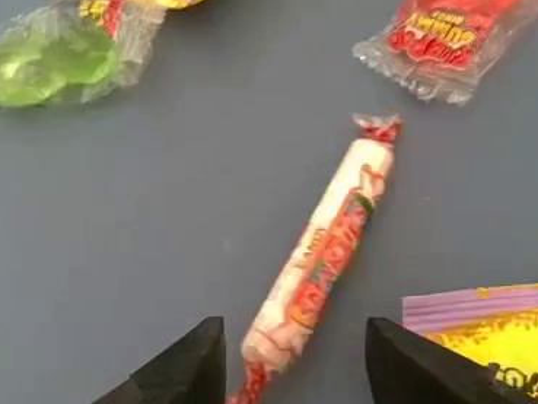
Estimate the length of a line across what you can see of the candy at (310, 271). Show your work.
Actual size ≈ 1.2 cm
Endpoints: (288, 260), (333, 283)
Size in pixels = sqrt((333 - 288)^2 + (283 - 260)^2) = 51 px
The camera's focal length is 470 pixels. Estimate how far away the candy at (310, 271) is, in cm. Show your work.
Depth = focal length * actual size / size in pixels = 470 * 1.2 / 51 = 11.1 cm
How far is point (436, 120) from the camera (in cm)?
13.1
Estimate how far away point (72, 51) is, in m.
0.14
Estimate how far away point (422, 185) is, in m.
0.13
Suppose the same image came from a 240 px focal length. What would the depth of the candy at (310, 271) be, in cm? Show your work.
Depth = focal length * actual size / size in pixels = 240 * 1.2 / 51 = 5.6 cm
